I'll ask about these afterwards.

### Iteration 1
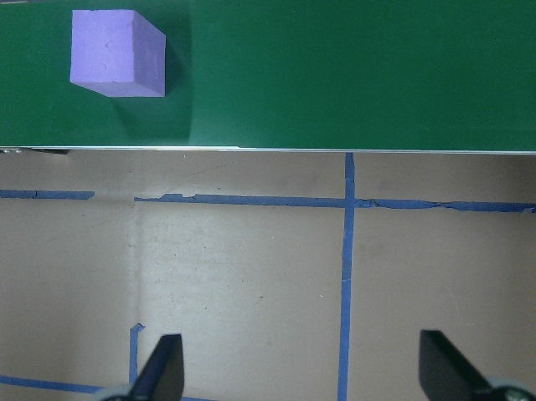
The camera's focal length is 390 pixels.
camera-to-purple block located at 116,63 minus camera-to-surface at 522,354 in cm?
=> -9.7
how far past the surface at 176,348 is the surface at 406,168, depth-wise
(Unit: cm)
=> 27.9
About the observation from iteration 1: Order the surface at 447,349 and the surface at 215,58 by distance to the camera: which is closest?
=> surface at 447,349

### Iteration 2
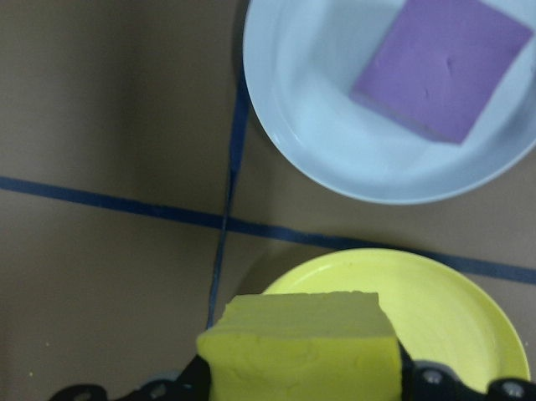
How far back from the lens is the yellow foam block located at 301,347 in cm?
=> 11.5
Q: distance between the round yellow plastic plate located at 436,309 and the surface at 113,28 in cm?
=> 29.7
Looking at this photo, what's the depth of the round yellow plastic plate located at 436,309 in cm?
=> 26.4
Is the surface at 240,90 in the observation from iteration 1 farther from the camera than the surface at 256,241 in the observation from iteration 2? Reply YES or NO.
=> YES
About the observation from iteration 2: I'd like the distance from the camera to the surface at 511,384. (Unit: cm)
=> 10.5
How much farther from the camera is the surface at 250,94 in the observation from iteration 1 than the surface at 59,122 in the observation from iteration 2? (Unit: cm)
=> 7.2
